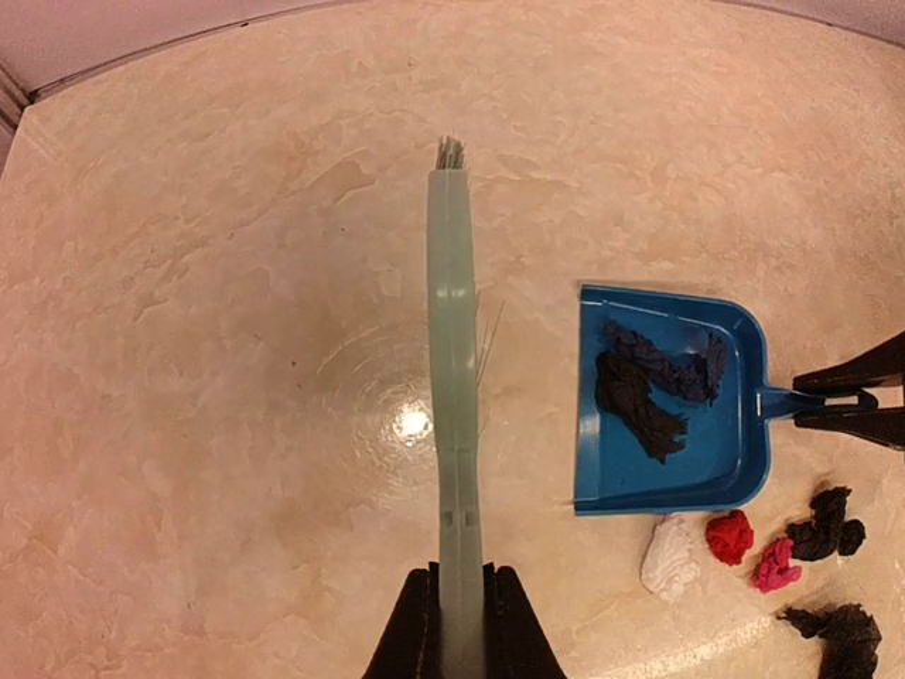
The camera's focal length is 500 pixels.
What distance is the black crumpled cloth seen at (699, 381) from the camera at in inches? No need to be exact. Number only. 10
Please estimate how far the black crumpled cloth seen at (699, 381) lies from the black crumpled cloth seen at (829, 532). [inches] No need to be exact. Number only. 5
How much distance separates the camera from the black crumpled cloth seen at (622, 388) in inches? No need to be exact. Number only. 10
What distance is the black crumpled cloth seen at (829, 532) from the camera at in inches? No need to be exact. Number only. 9
